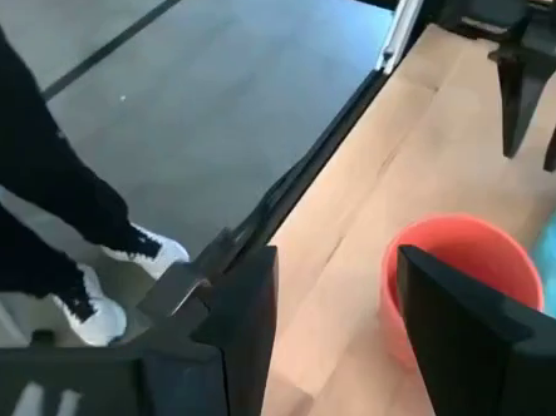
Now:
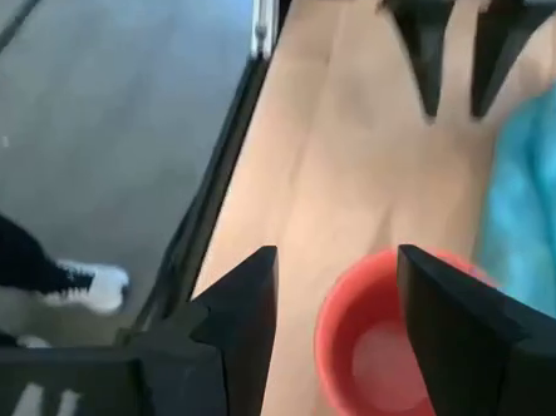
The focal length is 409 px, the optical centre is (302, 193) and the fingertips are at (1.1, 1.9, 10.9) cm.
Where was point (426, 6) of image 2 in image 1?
[536, 61]
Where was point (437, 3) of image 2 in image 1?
[547, 59]
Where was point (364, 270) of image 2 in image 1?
[437, 227]
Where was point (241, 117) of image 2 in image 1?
[351, 115]
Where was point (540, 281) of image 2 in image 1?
out of view
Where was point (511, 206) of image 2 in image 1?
out of view
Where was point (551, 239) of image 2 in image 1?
out of view
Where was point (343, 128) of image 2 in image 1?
[432, 146]
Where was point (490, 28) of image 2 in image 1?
out of view
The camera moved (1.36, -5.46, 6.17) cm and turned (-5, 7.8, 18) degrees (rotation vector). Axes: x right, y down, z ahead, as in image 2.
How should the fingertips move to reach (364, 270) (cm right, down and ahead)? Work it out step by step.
In image 1: (437, 227)
Lens distortion: small
Without the rotation = (437, 227) rotated by (5, -7.8, -18) degrees = (377, 158)
Parallax in y = 158 - 270 = -112 px
Pixels from centre = 158 - 193 = -35 px
Depth = (focal length * move down - pixels from centre * move ahead) / parallax = (409 * (-5.46) - (-35) * 6.17) / (-112) = (-2233.14 - (-215.95)) / (-112) = -2017.19 / (-112) = 18.0 cm
Right of the camera = (x - centre x) * depth / focal length = (364 - 302) * 18.0 / 409 = 2.7 cm
Down from the camera = (y - centre y) * depth / focal length = (270 - 193) * 18.0 / 409 = 3.4 cm
Offset = (right, down, depth) - fingertips = (2.7, 3.4, 18.0) - (1.1, 1.9, 10.9) = (1.6, 1.5, 7.1) cm
Is that point where the fingertips would close? no
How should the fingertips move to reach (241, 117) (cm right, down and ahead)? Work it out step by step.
In image 1: (351, 115)
Lens distortion: small
Without the rotation = (351, 115) rotated by (5, -7.8, -18) degrees = (264, 75)
Parallax in y = 75 - 117 = -42 px
Pixels from centre = 75 - 193 = -118 px
Depth = (focal length * move down - pixels from centre * move ahead) / parallax = (409 * (-5.46) - (-118) * 6.17) / (-42) = (-2233.14 - (-728.06)) / (-42) = -1505.08 / (-42) = 35.8 cm
Right of the camera = (x - centre x) * depth / focal length = (241 - 302) * 35.8 / 409 = -5.3 cm
Down from the camera = (y - centre y) * depth / focal length = (117 - 193) * 35.8 / 409 = -6.7 cm
Offset = (right, down, depth) - fingertips = (-5.3, -6.7, 35.8) - (1.1, 1.9, 10.9) = (-6.4, -8.6, 24.9) cm
Is that point where the fingertips would close? no
